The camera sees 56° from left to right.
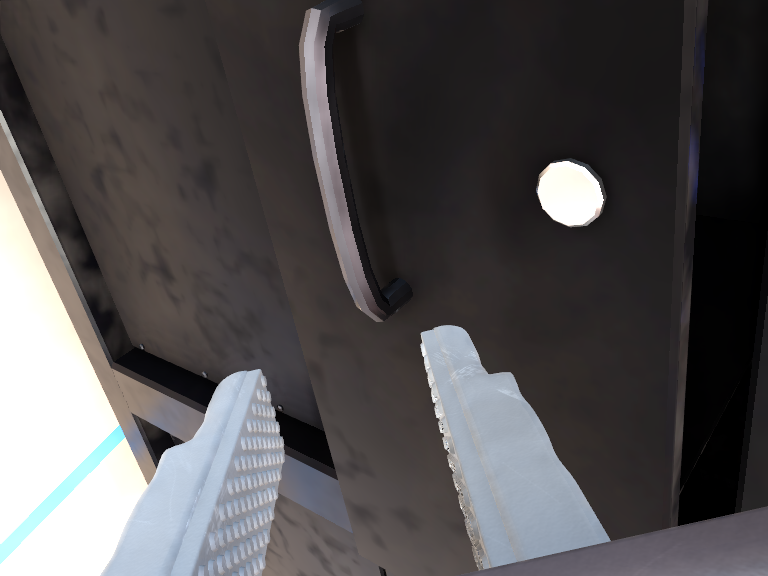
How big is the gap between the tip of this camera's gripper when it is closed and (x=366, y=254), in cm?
6.9

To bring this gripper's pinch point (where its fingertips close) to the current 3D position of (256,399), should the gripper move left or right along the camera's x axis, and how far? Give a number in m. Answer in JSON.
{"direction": "left", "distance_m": 0.021}

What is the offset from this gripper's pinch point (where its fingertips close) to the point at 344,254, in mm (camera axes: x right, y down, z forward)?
(-5, -37, 54)

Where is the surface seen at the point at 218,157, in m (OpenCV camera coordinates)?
(-0.097, -0.076, 0.427)

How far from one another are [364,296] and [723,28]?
0.434 meters

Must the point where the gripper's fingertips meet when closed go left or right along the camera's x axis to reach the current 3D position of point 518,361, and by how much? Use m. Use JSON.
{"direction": "right", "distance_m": 0.054}

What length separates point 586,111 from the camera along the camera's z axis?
188mm

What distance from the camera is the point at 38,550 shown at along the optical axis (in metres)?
0.850

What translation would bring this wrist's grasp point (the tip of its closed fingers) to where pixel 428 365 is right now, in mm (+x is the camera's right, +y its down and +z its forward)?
(18, -9, -19)

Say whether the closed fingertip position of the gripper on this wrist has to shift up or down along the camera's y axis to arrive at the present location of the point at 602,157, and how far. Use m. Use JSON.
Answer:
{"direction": "up", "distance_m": 0.061}

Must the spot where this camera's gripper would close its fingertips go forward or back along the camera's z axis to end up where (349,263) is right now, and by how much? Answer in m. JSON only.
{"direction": "forward", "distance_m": 0.056}

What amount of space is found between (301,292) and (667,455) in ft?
0.518

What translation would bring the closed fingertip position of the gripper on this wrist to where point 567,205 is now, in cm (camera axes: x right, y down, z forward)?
(5.9, -4.9, 1.8)

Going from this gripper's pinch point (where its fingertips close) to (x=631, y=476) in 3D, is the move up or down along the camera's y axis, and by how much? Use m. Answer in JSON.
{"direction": "down", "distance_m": 0.037}

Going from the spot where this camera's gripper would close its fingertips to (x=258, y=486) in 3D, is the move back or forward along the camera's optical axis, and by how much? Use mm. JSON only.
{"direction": "back", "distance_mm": 33}

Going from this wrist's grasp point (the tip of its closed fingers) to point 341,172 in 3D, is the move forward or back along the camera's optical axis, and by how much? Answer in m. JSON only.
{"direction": "forward", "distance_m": 0.040}

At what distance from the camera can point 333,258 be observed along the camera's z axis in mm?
286

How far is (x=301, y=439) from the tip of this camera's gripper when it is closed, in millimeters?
346

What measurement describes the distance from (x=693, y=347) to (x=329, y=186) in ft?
1.124

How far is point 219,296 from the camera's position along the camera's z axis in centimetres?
51.0
